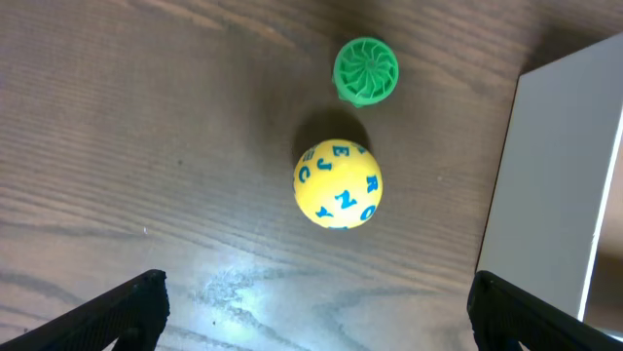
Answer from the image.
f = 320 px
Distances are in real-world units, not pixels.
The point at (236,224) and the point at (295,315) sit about 0.092 m from each other.
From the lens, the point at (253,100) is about 0.264 m away.
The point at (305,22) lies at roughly 0.267 m from the camera.
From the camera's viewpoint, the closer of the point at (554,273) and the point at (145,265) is the point at (554,273).
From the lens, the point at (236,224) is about 0.263 m away.
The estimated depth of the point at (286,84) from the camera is 0.266 m.
